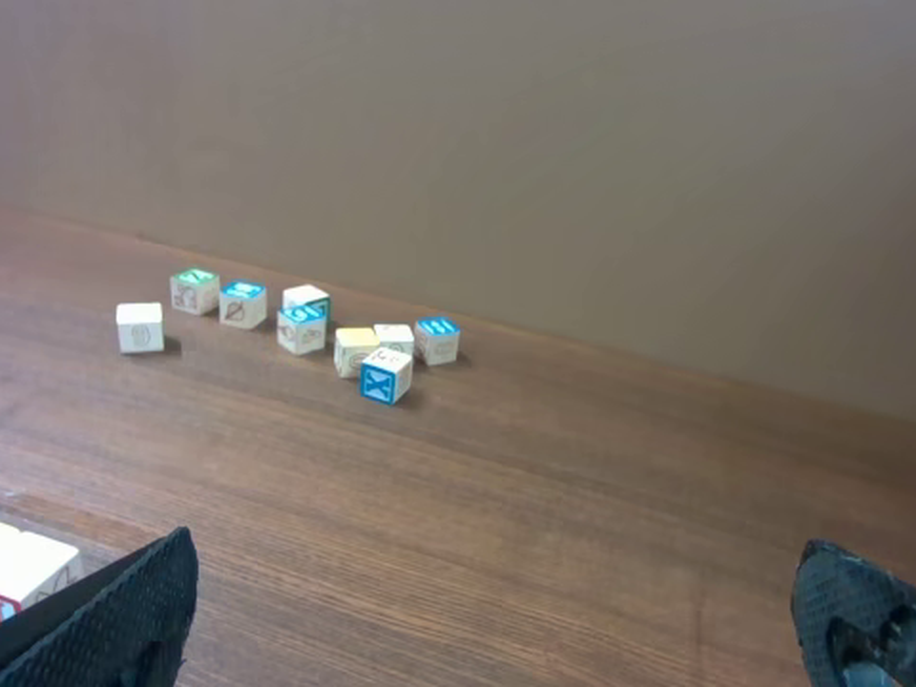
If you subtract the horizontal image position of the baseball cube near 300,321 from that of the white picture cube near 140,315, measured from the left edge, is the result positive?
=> no
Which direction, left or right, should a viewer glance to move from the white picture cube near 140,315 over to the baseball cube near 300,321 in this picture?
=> right
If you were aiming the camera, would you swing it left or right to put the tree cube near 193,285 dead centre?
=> left
